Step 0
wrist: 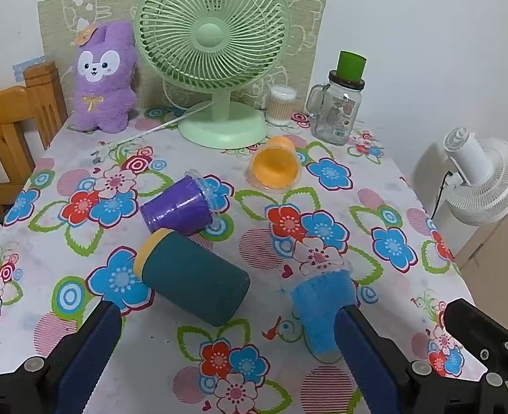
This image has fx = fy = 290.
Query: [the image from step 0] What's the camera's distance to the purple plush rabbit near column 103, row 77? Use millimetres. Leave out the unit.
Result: 454
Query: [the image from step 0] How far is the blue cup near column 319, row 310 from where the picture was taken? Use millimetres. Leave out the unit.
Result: 260
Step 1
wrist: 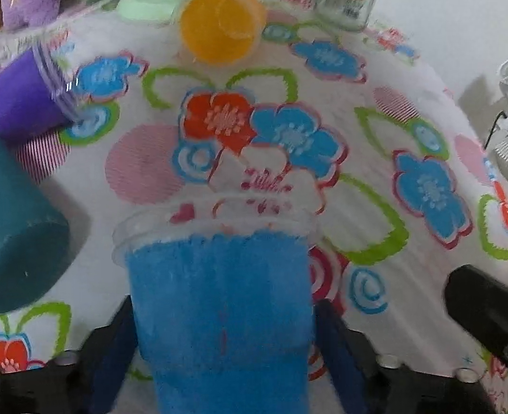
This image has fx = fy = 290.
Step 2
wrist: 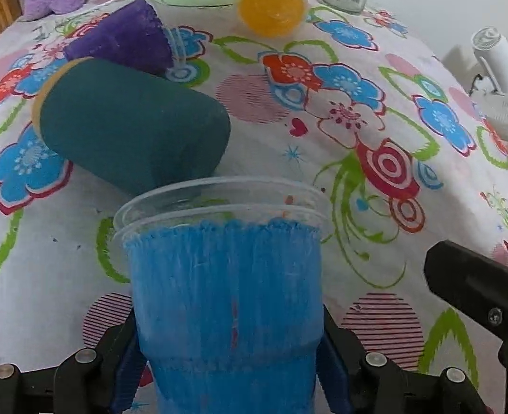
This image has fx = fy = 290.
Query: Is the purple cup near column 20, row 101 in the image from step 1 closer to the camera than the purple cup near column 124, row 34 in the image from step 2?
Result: Yes.
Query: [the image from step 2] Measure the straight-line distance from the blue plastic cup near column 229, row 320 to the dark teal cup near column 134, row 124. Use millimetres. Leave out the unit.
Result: 97
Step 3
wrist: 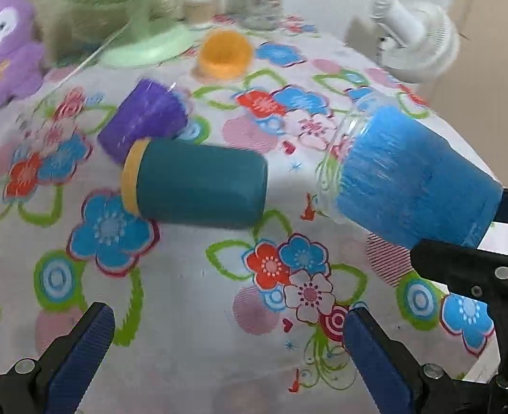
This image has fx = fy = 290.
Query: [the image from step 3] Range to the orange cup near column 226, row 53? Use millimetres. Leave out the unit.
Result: 361
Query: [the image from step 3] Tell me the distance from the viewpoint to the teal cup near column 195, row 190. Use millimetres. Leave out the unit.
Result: 210
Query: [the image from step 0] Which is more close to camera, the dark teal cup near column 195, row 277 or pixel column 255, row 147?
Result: dark teal cup near column 195, row 277
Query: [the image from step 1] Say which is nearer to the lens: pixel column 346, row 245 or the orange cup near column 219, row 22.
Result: pixel column 346, row 245
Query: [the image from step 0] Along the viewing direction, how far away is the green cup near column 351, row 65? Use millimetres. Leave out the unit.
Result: 480
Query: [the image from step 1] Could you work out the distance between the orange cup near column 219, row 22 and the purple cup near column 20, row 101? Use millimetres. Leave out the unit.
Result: 173
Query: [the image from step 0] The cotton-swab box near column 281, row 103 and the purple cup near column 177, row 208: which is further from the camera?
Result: cotton-swab box
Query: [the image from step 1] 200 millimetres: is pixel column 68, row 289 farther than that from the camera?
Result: No.
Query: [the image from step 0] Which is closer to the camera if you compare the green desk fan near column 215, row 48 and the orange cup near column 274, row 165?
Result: green desk fan
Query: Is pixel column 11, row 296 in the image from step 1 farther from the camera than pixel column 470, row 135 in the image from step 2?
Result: No.
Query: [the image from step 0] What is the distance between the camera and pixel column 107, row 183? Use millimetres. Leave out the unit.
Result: 417
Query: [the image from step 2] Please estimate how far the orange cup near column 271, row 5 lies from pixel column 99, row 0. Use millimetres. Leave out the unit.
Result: 307
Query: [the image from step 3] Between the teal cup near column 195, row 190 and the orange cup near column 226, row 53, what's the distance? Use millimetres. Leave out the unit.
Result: 251
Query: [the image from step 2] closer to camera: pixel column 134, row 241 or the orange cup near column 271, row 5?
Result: pixel column 134, row 241
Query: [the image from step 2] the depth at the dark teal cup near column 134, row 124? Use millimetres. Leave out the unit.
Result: 121
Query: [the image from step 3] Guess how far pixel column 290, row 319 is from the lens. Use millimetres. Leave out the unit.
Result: 207
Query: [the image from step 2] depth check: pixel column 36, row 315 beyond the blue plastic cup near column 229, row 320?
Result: Yes.
